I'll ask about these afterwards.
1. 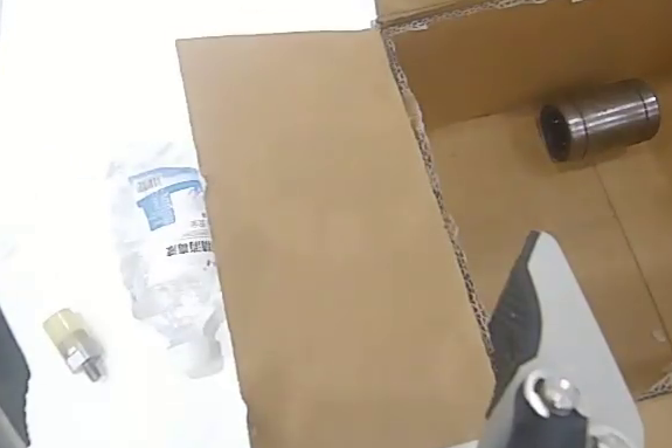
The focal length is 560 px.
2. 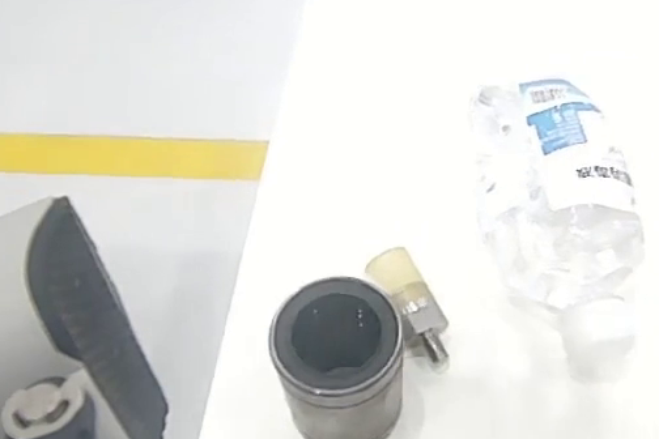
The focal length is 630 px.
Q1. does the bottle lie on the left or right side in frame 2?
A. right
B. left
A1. A

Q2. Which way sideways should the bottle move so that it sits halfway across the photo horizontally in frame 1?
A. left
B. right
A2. B

